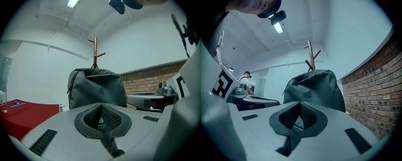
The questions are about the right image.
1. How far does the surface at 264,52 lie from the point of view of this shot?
Somewhere near 238 centimetres.
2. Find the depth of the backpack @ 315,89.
20 centimetres or so.
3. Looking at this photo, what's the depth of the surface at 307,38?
162 centimetres or so.
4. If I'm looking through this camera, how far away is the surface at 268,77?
Somewhere near 178 centimetres.
